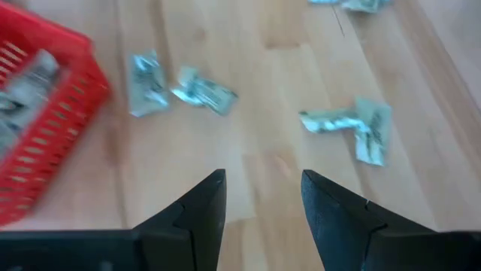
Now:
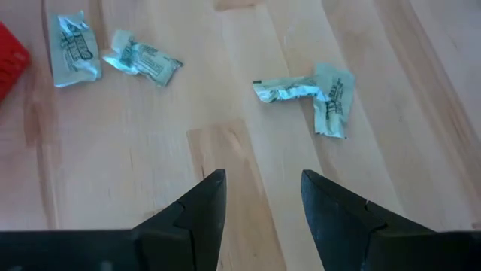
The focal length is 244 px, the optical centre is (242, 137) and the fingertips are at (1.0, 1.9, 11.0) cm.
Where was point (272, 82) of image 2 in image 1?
[318, 114]
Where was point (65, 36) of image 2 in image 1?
[141, 72]
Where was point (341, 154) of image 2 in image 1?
[381, 180]
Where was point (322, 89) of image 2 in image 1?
[363, 121]
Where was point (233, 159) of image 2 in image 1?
[282, 181]
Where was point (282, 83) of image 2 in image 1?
[328, 116]
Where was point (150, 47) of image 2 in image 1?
[210, 82]
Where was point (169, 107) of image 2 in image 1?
[226, 134]
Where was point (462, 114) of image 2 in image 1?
out of view
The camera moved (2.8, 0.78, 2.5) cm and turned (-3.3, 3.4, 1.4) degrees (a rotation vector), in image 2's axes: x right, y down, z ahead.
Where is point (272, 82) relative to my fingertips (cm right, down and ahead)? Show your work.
In image 1: (318, 114)
Lens distortion: small
Corrected for the turn = (318, 114) rotated by (3.3, -3.4, -1.4) degrees = (302, 99)
Shift in x = 302 - 272 = 30 px
Pixels from centre = 302 - 242 = 60 px
Depth = (focal length × move right - pixels from centre × move ahead) / shift = (244 × 2.8 - 60 × 2.5) / 30 = (683.2 - 150) / 30 = 533.2 / 30 = 17.8 cm
Right of the camera = (x - centre x) × depth / focal length = (272 - 242) × 17.8 / 244 = 2.2 cm
Down from the camera = (y - centre y) × depth / focal length = (82 - 137) × 17.8 / 244 = -4.0 cm
From the fingertips = (right, down, depth) - fingertips = (2.2, -4.0, 17.8) - (1.0, 1.9, 11.0) = (1.2, -5.9, 6.8) cm
Between the fingers? no
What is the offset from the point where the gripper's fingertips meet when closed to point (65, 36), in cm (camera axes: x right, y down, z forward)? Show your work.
In image 1: (141, 72)
Lens distortion: small
Corrected for the turn = (141, 72) rotated by (3.3, -3.4, -1.4) degrees = (120, 57)
Shift in x = 120 - 65 = 55 px
Pixels from centre = 120 - 242 = -122 px
Depth = (focal length × move right - pixels from centre × move ahead) / shift = (244 × 2.8 - (-122) × 2.5) / 55 = (683.2 - (-305)) / 55 = 988.2 / 55 = 18.0 cm
Right of the camera ≈ -13.2 cm
Down from the camera ≈ -7.6 cm
From the fingertips = (right, down, depth) - fingertips = (-13.2, -7.6, 18.0) - (1.0, 1.9, 11.0) = (-14.2, -9.5, 7.0) cm
Between the fingers? no
